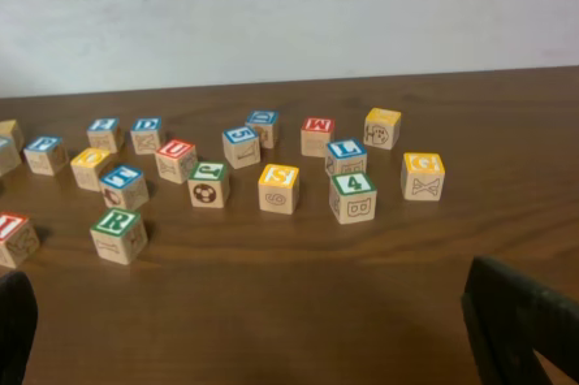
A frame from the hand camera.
Switching this landscape shot to portrait by rotating it 90 degrees to the left, is the cube at column 119, row 232 below or above the block at column 8, row 241?
above
For someone being photographed and looking back at this camera, is the cube at column 119, row 232 on their left or right?
right
